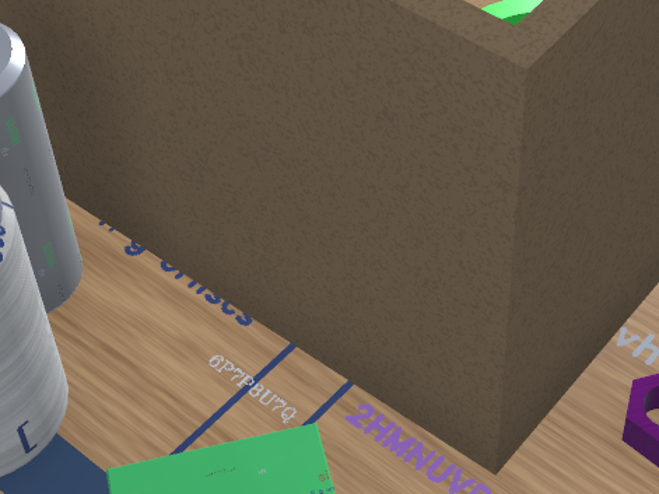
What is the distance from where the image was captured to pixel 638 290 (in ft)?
2.06

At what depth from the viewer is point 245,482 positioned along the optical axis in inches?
22.06

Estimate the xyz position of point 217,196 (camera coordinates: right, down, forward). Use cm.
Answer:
(-4.5, -2.0, 59.5)

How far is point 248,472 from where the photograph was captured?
563 millimetres

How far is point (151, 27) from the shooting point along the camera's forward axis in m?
0.55

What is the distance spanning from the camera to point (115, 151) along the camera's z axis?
630 millimetres

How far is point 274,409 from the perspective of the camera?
614 millimetres

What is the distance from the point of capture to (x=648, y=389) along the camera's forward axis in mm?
591

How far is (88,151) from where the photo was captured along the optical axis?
64.8 centimetres

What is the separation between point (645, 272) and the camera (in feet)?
2.04
